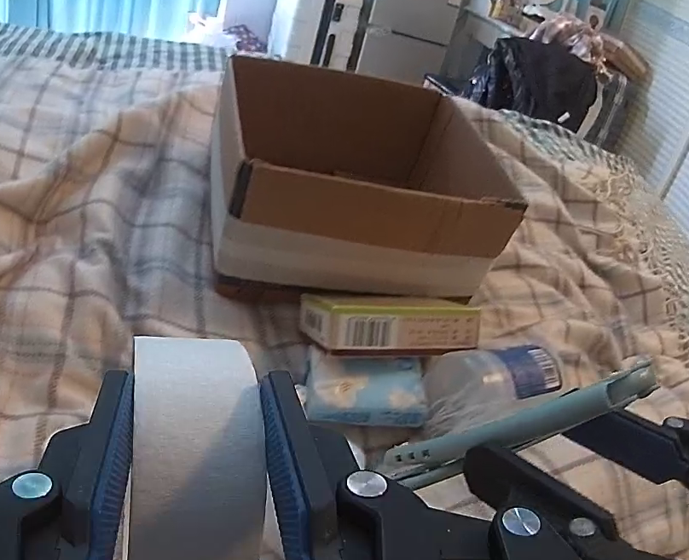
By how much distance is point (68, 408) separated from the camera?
0.866 feet

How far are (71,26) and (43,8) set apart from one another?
0.171 m

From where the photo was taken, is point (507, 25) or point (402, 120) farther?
point (507, 25)

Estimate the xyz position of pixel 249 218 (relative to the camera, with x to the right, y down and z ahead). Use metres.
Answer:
(-0.058, -0.038, 0.319)

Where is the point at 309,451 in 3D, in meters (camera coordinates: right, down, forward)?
(-0.005, 0.030, 0.088)

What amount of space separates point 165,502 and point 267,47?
2.317 meters

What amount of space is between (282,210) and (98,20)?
90.06 inches

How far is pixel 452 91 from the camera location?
68.56 inches

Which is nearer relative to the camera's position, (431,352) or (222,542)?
(222,542)

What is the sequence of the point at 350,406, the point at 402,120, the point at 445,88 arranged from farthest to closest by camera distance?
the point at 445,88
the point at 402,120
the point at 350,406

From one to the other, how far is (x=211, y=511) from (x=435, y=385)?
9.18 inches

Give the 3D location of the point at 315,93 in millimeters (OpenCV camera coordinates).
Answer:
(-21, -169, 461)

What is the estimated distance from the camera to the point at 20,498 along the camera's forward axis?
6.2 cm

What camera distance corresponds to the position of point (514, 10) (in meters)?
2.223

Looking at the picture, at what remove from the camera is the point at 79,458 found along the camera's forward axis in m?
0.076

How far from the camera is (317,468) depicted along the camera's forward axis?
8.3cm

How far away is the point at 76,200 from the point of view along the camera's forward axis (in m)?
0.360

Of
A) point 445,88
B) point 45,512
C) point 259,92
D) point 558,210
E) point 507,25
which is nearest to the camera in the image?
point 45,512

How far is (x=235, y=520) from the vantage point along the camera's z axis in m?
0.099

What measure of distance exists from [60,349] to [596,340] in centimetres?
43.2

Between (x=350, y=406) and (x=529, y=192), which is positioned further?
(x=529, y=192)

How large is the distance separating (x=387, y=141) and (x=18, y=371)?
0.396 meters

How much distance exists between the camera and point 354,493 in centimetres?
7.9
